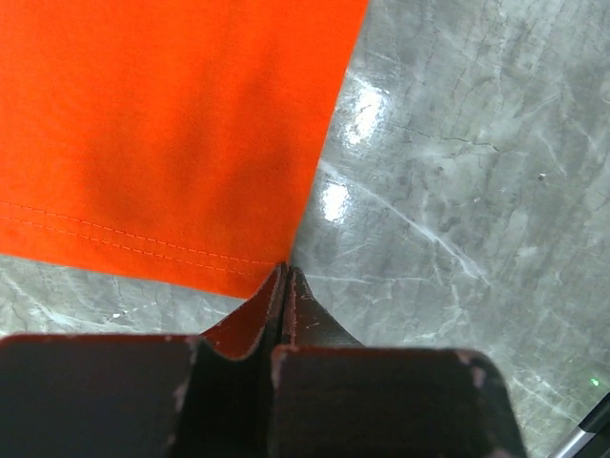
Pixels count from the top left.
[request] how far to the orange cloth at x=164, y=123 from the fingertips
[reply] 72 millimetres
